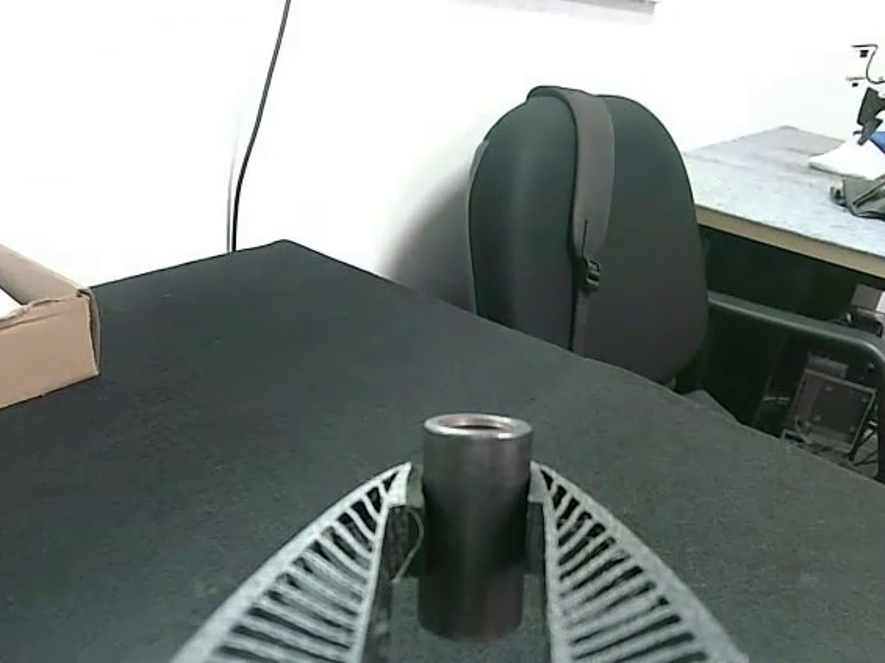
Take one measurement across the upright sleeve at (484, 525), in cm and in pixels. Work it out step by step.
Real size ≈ 1.8 cm
Edges: (428, 525), (526, 526)
Size in the image = √((526 - 428)² + (526 - 525)²) = 98 px
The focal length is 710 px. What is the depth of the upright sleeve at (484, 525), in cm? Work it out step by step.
Depth = focal length × real size / size in the image = 710 × 1.8 / 98 = 13.0 cm
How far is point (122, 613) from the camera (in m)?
0.266
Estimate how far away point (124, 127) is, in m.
0.506
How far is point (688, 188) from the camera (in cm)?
112.4
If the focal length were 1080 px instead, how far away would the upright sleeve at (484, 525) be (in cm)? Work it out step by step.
Depth = focal length × real size / size in the image = 1080 × 1.8 / 98 = 19.8 cm
